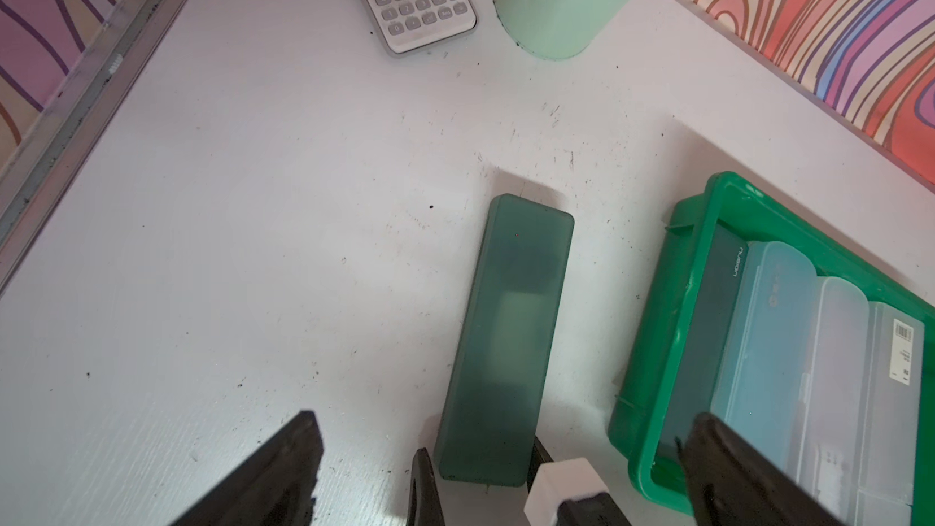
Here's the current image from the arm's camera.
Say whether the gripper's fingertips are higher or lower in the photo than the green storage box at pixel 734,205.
The gripper's fingertips are lower in the photo.
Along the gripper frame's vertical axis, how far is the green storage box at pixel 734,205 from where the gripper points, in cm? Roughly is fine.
The gripper's vertical error to the green storage box at pixel 734,205, expressed in its own frame, is 6 centimetres down.
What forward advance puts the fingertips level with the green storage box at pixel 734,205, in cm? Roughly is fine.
In the pointing direction, the distance still to close between the jaws and the green storage box at pixel 734,205 is 25 centimetres.
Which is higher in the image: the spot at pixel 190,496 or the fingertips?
In the image, the fingertips appear higher than the spot at pixel 190,496.
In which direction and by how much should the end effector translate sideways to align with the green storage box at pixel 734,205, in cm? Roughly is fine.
Seen from the wrist camera, the green storage box at pixel 734,205 is offset from the fingertips by 21 centimetres to the right.
